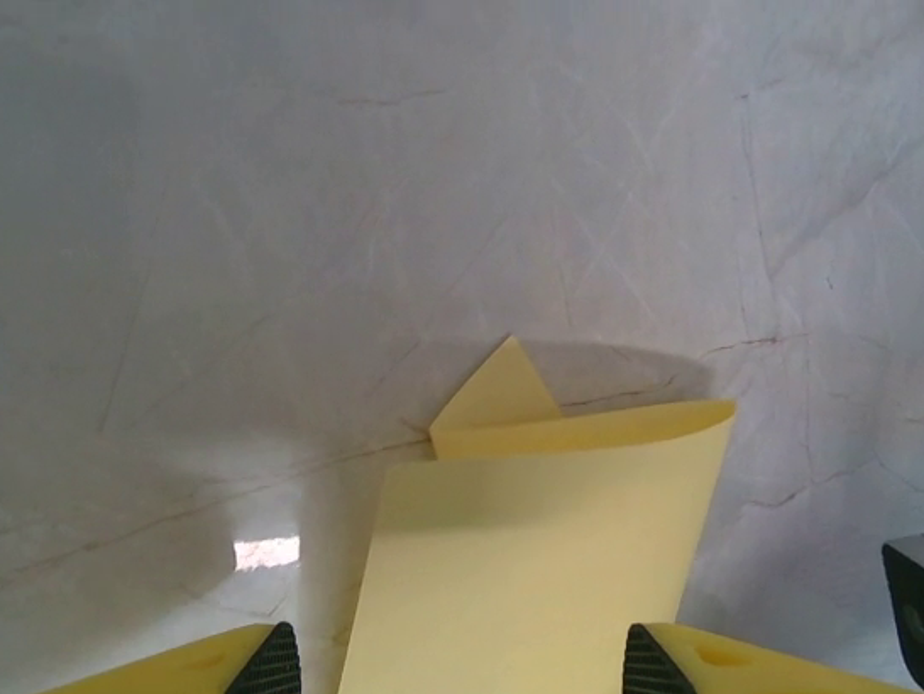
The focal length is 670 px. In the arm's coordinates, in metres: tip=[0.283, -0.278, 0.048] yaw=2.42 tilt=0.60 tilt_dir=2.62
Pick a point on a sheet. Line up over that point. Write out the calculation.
Sheet: pixel (513, 593)
Where the gripper would land: (363, 562)
Offset right in the image ≈ 0.031 m
Offset up in the image ≈ -0.018 m
Image right, in the arm's axes = (cos(yaw), sin(yaw)) = (cos(2.42), sin(2.42)) = (-0.751, 0.661)
Image up, in the arm's axes = (-sin(yaw), cos(yaw)) = (-0.661, -0.751)
Move = offset right * image right + offset up * image up = 0.031 * (-0.751, 0.661) + (-0.018) * (-0.661, -0.751) = (-0.011, 0.034) m
Target = tip + move = (0.283, -0.278) + (-0.011, 0.034) = (0.272, -0.244) m
Distance to move = sqrt((-0.011)^2 + 0.034^2) = 0.036 m
Lined up already (within 0.02 m)? 0.036 >= 0.02, so no
